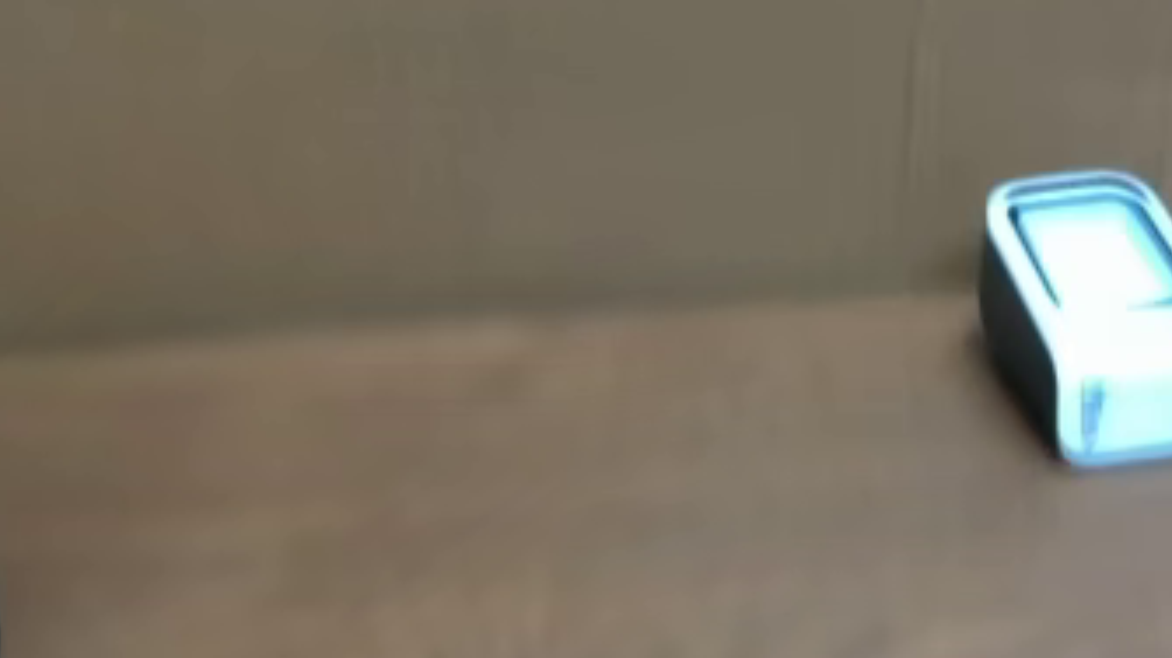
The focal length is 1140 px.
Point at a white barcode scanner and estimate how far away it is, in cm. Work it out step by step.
Location: (1107, 316)
Edge pixels: (1089, 173), (1130, 460)
Apparent size = √((1130 - 1089)² + (460 - 173)²) = 290 px
Physical size ≈ 14.6 cm
Depth = focal length × physical size / apparent size = 1140 × 14.6 / 290 = 57.4 cm
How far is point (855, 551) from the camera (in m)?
0.50
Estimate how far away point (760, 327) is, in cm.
65.3
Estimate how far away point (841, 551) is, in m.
0.50
